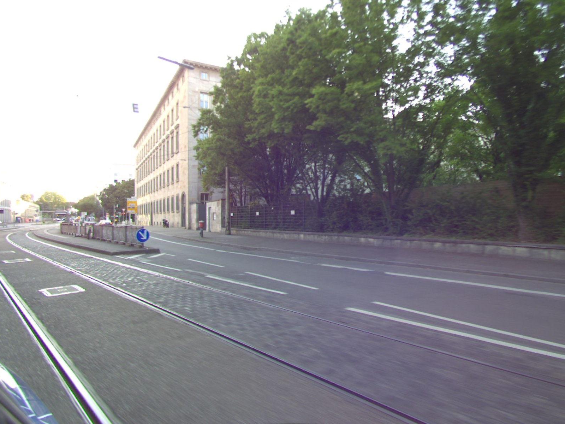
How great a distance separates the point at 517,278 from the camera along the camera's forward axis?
29.9 feet

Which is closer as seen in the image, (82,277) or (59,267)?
(82,277)

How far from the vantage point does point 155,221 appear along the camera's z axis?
64847mm

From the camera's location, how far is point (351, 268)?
1151 centimetres

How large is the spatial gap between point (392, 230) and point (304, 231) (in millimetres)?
6606

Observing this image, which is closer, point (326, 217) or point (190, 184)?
point (326, 217)

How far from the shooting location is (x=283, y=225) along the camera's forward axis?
2433cm

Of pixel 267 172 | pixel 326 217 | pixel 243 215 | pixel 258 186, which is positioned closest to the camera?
pixel 326 217

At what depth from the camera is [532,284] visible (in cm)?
837

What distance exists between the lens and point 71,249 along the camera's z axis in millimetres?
19112

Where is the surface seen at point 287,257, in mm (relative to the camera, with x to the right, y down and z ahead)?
(258, 1983, 15753)

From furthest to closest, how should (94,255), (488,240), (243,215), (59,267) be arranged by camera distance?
1. (243,215)
2. (94,255)
3. (488,240)
4. (59,267)

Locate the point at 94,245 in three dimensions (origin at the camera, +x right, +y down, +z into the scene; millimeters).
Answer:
(-10520, 1830, 20165)

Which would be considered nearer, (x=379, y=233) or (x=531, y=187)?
(x=531, y=187)

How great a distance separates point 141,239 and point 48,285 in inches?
298

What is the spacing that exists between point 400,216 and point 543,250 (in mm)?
6835

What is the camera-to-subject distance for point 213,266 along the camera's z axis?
38.8 feet

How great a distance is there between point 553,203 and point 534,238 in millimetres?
2811

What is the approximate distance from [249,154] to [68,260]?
13.4 meters

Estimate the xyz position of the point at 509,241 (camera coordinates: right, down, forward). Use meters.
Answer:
(8.36, 1.06, 12.70)

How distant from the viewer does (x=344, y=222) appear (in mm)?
19558

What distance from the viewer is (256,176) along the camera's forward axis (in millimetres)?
25359

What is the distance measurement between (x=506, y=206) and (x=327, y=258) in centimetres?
806
